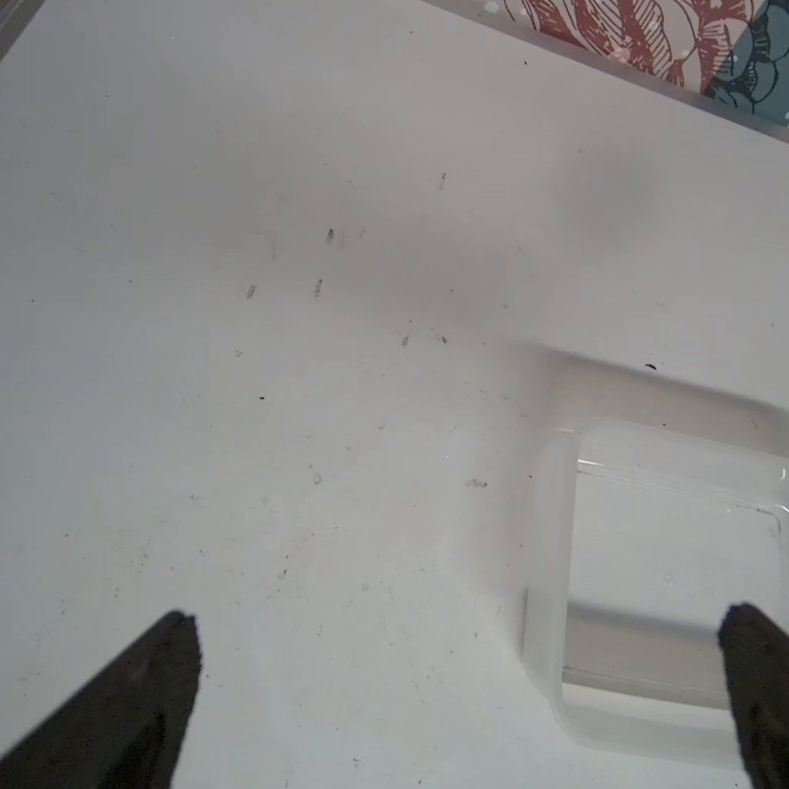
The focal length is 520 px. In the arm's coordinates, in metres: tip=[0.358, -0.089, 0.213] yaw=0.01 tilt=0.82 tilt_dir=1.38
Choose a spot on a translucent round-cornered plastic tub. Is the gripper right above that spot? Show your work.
Translucent round-cornered plastic tub: at (680, 527)
Where the gripper would land: (371, 563)
Error right in the picture ≈ 0.195 m
Error up in the picture ≈ 0.016 m
Picture right, in the arm's axes = (cos(yaw), sin(yaw)) = (cos(0.01), sin(0.01)) = (1.000, 0.010)
Picture up, in the arm's axes = (-sin(yaw), cos(yaw)) = (-0.010, 1.000)
Move = error right × picture right + error up × picture up = 0.195 × (1.000, 0.010) + 0.016 × (-0.010, 1.000) = (0.195, 0.018) m
Goal = tip + move = (0.358, -0.089) + (0.195, 0.018) = (0.553, -0.071) m
Distance to move = √(0.195² + 0.018²) = 0.196 m
Lined up (within 0.02 m)? 0.196 ≥ 0.02, so no
